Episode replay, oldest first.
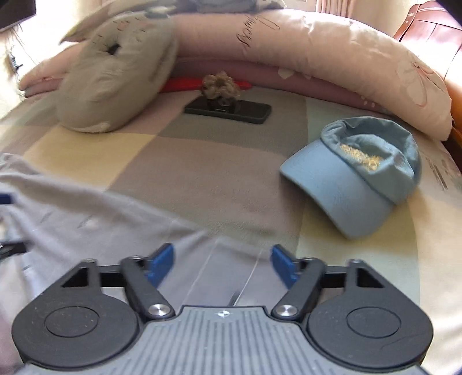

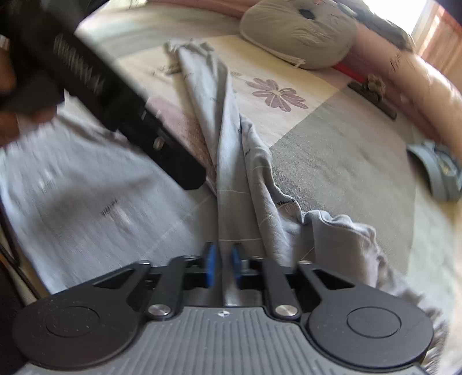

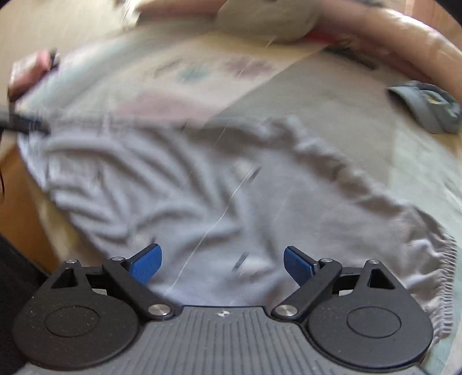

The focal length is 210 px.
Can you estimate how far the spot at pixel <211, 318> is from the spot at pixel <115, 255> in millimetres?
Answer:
A straight line from the spot at pixel <115, 255> to the spot at pixel <211, 318> would be 155 mm long.
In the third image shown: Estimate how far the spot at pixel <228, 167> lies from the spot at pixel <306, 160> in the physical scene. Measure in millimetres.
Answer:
Measured in 3D, the distance from the spot at pixel <306, 160> to the spot at pixel <228, 167> is 84 mm.
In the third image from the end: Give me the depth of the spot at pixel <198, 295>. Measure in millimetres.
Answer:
From the lens, the spot at pixel <198, 295> is about 174 mm away.
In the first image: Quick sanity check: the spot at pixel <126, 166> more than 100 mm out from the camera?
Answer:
Yep.
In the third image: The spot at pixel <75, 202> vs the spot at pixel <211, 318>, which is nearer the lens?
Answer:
Comparing the spot at pixel <75, 202> and the spot at pixel <211, 318>, the smaller distance from the camera belongs to the spot at pixel <211, 318>.
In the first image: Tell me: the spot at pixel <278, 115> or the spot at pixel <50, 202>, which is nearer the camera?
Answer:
Between the spot at pixel <278, 115> and the spot at pixel <50, 202>, the one closer to the camera is the spot at pixel <50, 202>.
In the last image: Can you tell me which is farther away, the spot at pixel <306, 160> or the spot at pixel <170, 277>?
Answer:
Between the spot at pixel <306, 160> and the spot at pixel <170, 277>, the greater distance from the camera belongs to the spot at pixel <306, 160>.
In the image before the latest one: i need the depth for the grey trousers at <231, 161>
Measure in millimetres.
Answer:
The camera sees the grey trousers at <231, 161> at a depth of 195 mm.
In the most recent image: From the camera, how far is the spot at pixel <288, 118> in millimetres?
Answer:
Measured from the camera, the spot at pixel <288, 118> is 244 mm away.
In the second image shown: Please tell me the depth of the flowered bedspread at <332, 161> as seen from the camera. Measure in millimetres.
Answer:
The flowered bedspread at <332, 161> is at a depth of 258 mm.
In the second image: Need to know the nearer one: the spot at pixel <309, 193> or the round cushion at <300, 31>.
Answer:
Weighing the spot at pixel <309, 193> against the round cushion at <300, 31> for camera distance, the nearer is the spot at pixel <309, 193>.
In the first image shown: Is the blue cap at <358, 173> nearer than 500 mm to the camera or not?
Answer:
Yep.
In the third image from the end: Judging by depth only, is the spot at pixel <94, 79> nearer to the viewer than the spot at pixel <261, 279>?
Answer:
Nope.
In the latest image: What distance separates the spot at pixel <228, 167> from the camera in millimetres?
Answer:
Looking through the camera, the spot at pixel <228, 167> is about 223 mm away.
